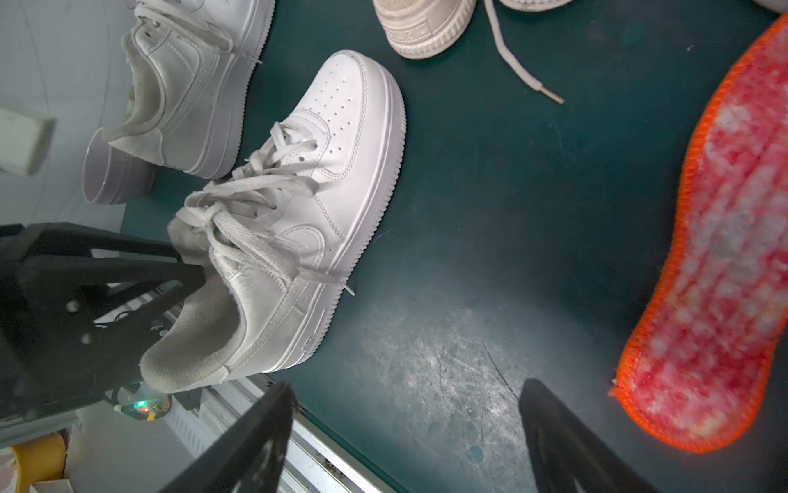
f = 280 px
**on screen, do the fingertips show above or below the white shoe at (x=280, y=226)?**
below

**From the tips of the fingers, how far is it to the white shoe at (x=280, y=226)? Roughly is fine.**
~16 centimetres

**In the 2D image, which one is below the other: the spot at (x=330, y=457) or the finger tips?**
the spot at (x=330, y=457)

